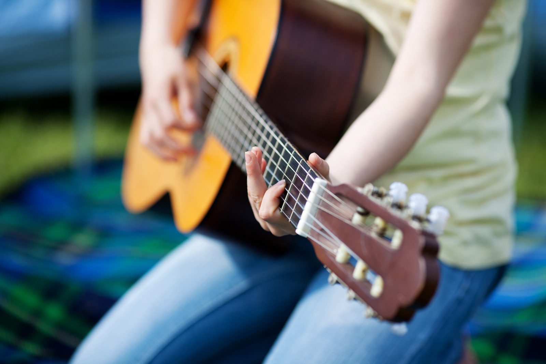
the guitar string @ 292,196 distance from the guitar headstock @ 376,245: 12 centimetres
closer to camera (the guitar headstock @ 376,245 vs the guitar neck @ 263,135): the guitar headstock
the spot at 212,284 behind the guitar string @ 292,196 (depth): 32 centimetres
